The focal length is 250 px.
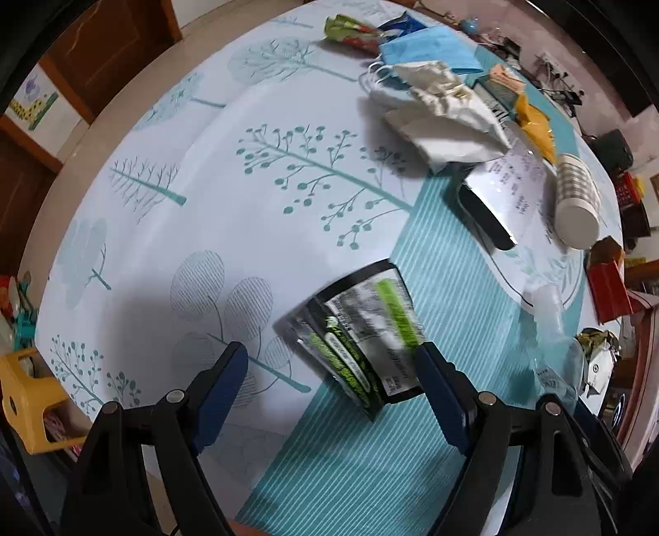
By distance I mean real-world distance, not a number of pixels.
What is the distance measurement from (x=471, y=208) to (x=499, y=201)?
0.079ft

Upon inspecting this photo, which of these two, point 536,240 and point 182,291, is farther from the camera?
point 536,240

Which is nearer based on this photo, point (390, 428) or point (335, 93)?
point (390, 428)

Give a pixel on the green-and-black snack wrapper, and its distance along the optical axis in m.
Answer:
[362, 333], 0.121 m

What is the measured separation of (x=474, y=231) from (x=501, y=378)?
11.0 centimetres

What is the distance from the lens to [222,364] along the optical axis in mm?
92

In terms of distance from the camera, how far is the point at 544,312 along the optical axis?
0.149m

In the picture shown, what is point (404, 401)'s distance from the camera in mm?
137

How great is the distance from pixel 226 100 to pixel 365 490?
30.2 cm

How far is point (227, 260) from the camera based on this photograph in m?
0.137

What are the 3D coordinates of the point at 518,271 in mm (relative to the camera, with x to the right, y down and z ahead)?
(149, -6, 158)

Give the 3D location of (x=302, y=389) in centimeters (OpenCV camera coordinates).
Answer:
(-1.5, 6.1, 13.2)

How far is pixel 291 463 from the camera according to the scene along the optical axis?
0.407ft

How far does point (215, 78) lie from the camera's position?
0.154 metres

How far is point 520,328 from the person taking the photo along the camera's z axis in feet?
0.500

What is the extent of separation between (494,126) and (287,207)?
0.144 metres

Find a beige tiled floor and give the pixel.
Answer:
(136, 83)

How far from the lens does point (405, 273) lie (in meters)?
0.147
